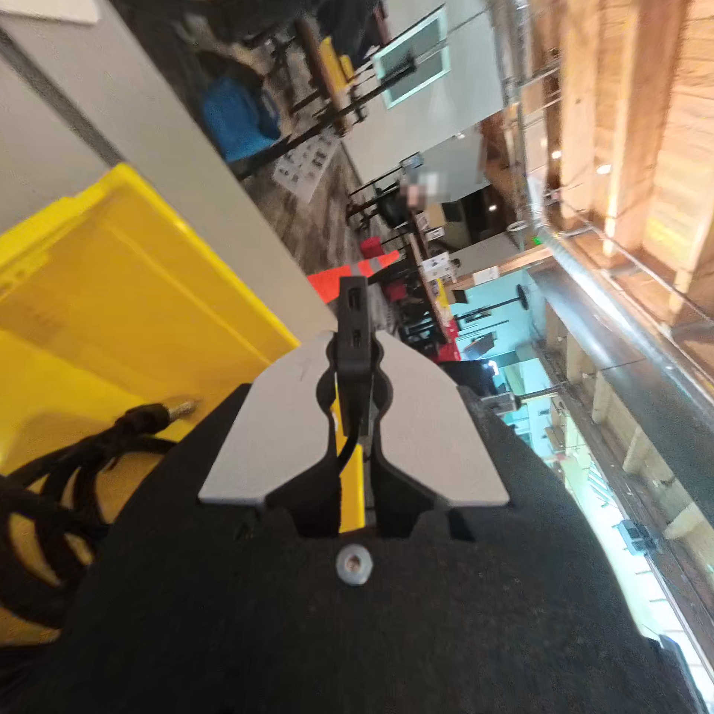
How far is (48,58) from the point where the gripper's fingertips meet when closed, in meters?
0.306

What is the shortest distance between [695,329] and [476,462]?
4996mm

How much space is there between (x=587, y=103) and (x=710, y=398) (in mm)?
3867

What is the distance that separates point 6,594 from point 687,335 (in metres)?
5.061

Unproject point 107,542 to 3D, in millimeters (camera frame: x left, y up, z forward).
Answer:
(46, -34, 55)

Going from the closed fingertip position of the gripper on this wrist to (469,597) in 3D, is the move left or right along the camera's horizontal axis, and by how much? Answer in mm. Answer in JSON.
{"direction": "right", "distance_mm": 18}

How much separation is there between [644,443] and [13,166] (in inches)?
270.68

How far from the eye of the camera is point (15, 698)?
10.8 centimetres

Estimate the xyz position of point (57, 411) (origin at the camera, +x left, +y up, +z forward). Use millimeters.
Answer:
(155, -28, 154)

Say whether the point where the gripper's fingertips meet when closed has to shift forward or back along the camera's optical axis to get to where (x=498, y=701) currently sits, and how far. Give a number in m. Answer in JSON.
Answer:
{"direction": "back", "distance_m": 0.106}

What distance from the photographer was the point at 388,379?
0.097 m

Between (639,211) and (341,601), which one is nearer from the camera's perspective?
(341,601)

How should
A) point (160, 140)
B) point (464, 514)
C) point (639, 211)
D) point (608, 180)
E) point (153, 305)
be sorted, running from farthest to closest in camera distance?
point (608, 180) > point (639, 211) > point (160, 140) > point (153, 305) > point (464, 514)

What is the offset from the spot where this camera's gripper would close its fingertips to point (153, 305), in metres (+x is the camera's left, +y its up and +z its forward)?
(0.106, 0.017, 0.014)

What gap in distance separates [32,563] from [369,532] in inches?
6.99

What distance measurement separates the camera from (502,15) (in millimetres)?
3912

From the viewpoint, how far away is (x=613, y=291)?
3.784m

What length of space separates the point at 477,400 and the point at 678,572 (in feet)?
23.220

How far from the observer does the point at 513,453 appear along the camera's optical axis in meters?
0.073

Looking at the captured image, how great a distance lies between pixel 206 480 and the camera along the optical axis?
66mm

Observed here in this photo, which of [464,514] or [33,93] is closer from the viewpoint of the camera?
[464,514]

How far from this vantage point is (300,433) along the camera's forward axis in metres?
0.078

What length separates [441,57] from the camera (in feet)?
4.283

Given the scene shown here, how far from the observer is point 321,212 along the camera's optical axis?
3115mm

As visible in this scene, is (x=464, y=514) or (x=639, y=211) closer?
(x=464, y=514)

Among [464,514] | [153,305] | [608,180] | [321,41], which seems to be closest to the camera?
[464,514]

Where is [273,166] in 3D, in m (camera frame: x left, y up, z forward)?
(0.629, 1.427, 2.247)
